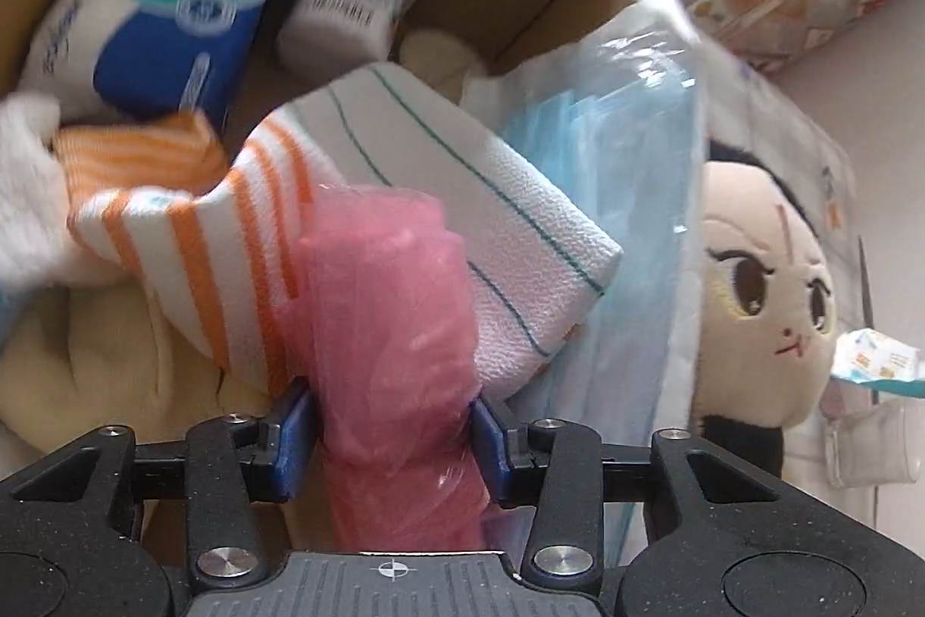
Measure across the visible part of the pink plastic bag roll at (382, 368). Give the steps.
True size ≈ 3.9 cm
Opposite edges: (305, 373), (475, 364)
Size in the image = √((475 - 305)² + (373 - 364)²) = 170 px
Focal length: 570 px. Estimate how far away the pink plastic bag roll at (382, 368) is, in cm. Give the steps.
Distance = focal length × true size / size in the image = 570 × 3.9 / 170 = 13.1 cm
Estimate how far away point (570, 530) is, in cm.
6.8
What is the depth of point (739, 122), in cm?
42.1
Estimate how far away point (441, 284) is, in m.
0.126
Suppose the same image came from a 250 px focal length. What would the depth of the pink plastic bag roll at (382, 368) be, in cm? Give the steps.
Distance = focal length × true size / size in the image = 250 × 3.9 / 170 = 5.7 cm
